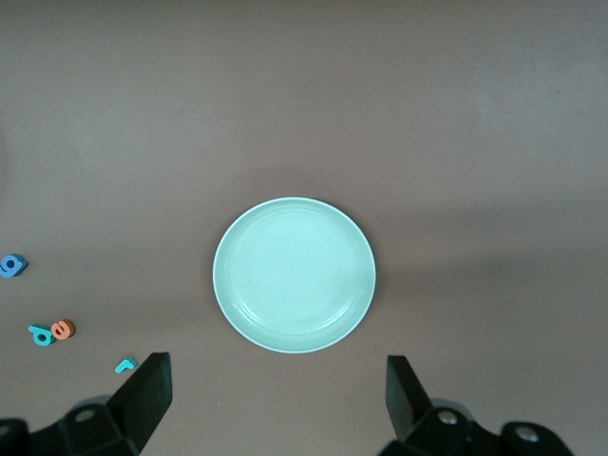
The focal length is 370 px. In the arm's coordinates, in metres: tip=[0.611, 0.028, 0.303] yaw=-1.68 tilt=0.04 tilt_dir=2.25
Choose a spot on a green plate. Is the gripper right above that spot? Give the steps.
Green plate: pixel (295, 275)
Where the gripper would land: (302, 241)
Offset right in the image ≈ -0.009 m
Offset up in the image ≈ -0.044 m
Image right, in the arm's axes = (cos(yaw), sin(yaw)) = (cos(-1.68), sin(-1.68)) = (-0.109, -0.994)
Image up, in the arm's axes = (-sin(yaw), cos(yaw)) = (0.994, -0.109)
Move = offset right × image right + offset up × image up = -0.009 × (-0.109, -0.994) + (-0.044) × (0.994, -0.109) = (-0.043, 0.014) m
New position = tip + move = (0.611, 0.028) + (-0.043, 0.014) = (0.568, 0.042) m
Length of the move = √((-0.043)² + 0.014²) = 0.045 m
Lined up (within 0.02 m)? 0.045 ≥ 0.02, so no
